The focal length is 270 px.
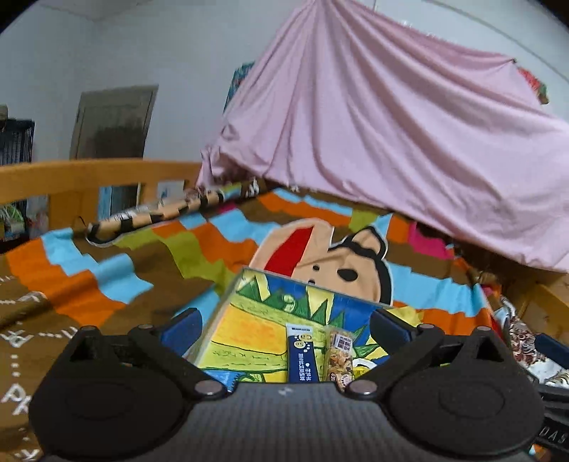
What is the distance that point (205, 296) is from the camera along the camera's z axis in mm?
377

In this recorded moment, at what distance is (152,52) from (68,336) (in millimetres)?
1625

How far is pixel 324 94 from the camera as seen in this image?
0.789m

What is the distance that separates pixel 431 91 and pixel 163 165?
793mm

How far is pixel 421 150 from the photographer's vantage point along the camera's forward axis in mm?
642

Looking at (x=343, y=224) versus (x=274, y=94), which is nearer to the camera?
(x=343, y=224)

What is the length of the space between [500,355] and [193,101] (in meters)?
1.367

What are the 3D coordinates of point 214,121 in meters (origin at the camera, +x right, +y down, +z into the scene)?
(-0.328, -0.574, 1.075)

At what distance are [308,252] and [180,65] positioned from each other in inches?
48.88

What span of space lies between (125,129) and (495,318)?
1.850 metres

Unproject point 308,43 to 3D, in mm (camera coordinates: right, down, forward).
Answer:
(85, -786, 797)

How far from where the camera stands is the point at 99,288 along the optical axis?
0.862 ft

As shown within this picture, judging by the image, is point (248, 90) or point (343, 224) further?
point (248, 90)

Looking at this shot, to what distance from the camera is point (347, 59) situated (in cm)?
73.6

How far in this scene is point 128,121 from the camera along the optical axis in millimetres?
1216

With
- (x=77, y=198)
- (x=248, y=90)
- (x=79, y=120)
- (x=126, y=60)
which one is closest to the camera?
(x=77, y=198)

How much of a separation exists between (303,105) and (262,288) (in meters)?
0.676

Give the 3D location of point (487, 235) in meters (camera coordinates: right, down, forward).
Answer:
(0.531, -0.030, 0.548)

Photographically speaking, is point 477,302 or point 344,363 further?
point 477,302

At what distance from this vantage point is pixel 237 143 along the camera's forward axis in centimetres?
74.8

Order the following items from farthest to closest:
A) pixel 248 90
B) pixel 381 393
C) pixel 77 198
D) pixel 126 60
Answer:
pixel 126 60, pixel 248 90, pixel 77 198, pixel 381 393

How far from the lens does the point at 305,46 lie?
2.629ft

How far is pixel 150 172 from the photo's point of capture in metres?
0.553
